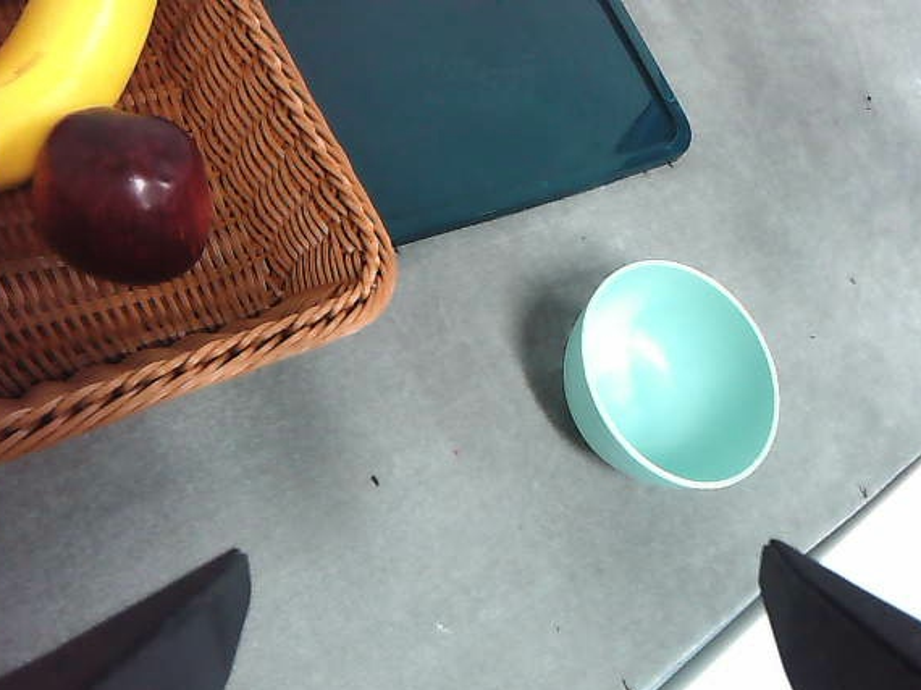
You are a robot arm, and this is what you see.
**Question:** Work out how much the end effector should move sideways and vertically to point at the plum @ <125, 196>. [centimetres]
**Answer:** 13.6 centimetres left / 4.3 centimetres up

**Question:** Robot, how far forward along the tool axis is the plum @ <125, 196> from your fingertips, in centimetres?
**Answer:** 16.3 centimetres

